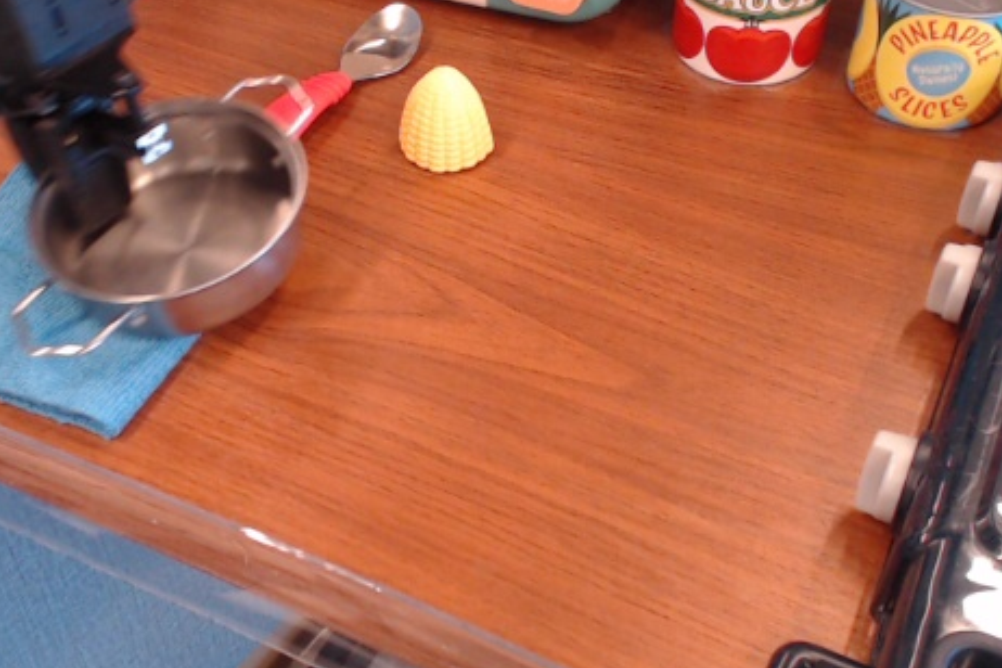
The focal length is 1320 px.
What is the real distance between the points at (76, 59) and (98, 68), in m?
0.014
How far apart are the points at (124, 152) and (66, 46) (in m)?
0.043
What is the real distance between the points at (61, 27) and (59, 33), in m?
0.002
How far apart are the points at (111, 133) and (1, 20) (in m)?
0.052
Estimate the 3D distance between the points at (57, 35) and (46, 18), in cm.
0.7
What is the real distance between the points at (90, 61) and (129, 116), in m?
0.029
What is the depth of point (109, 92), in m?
0.443
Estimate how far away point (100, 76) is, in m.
0.451
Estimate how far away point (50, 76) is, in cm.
45.7
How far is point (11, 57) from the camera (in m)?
0.457
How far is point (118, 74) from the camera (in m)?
0.450
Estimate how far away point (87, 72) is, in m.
0.455
